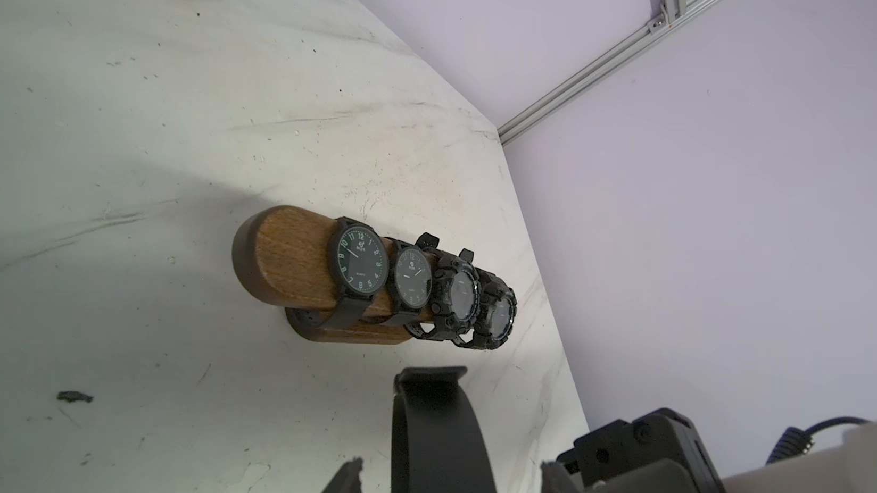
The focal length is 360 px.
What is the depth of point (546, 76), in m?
0.768
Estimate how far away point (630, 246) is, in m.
0.717
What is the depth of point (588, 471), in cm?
15.7
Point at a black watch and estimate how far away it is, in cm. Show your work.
Pixel: (455, 278)
Endpoints: (438, 339), (450, 254)
Size in the image = sqrt((450 - 438)**2 + (339 - 254)**2) = 86 px
True size ~ 6.2 cm
Depth = focal length * true size / size in the image = 360 * 6.2 / 86 = 26.0 cm
